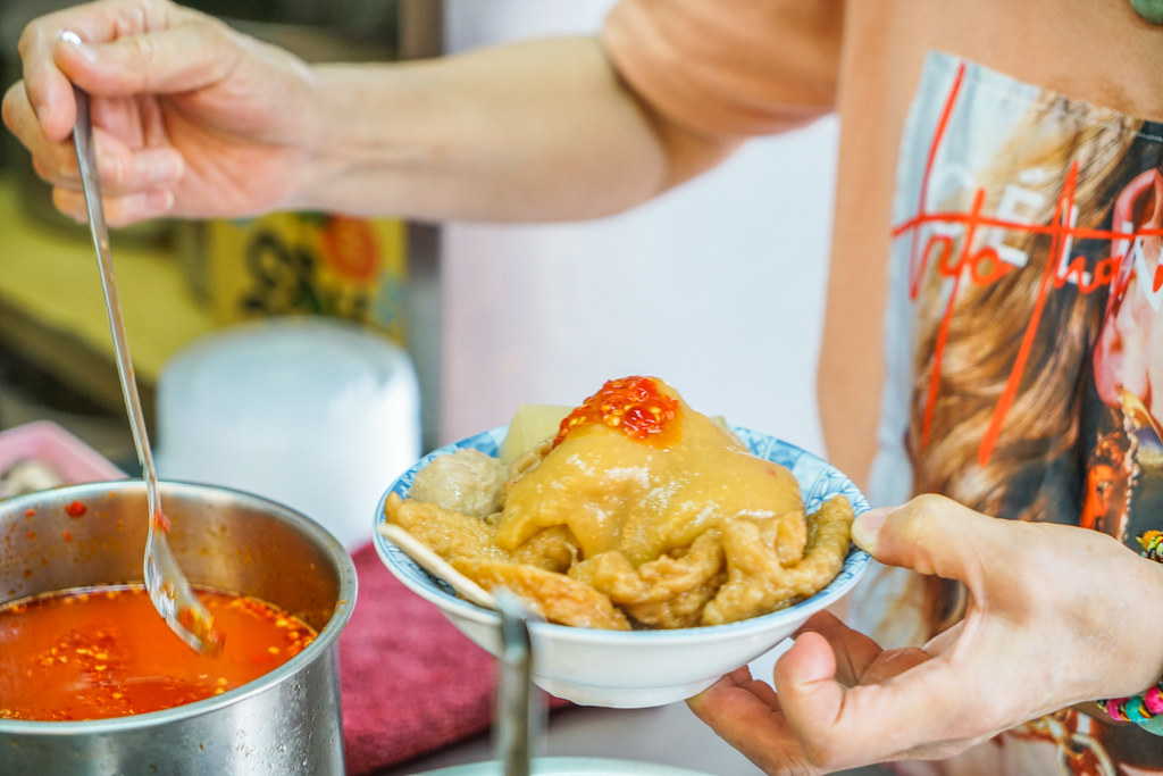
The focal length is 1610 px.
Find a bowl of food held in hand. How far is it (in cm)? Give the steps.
Pixel: (629, 541)
Opposite edges: (378, 524), (867, 555)
Size in the image = sqrt((867 - 378)**2 + (555 - 524)**2) = 490 px
Physical size ~ 14.9 cm
Distance = focal length * physical size / size in the image = 1610 * 14.9 / 490 = 49.0 cm
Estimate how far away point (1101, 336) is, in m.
0.559
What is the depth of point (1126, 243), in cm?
55.3
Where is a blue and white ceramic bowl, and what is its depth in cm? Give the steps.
Pixel: (639, 650)
Opposite edges: (413, 591), (856, 581)
Size in the image = sqrt((856 - 413)**2 + (591 - 581)**2) = 443 px
Physical size ~ 12.7 cm
Distance = focal length * physical size / size in the image = 1610 * 12.7 / 443 = 46.2 cm
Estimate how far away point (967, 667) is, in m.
0.466
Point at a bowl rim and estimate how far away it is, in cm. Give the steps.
Pixel: (607, 635)
Opposite edges: (376, 551), (868, 566)
Size in the image = sqrt((868 - 376)**2 + (566 - 551)**2) = 492 px
Physical size ~ 14.1 cm
Distance = focal length * physical size / size in the image = 1610 * 14.1 / 492 = 46.1 cm
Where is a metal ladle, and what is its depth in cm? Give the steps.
Pixel: (156, 544)
Opposite edges: (67, 33), (193, 647)
Size in the image = sqrt((193 - 67)**2 + (647 - 33)**2) = 627 px
Physical size ~ 20.9 cm
Distance = focal length * physical size / size in the image = 1610 * 20.9 / 627 = 53.7 cm
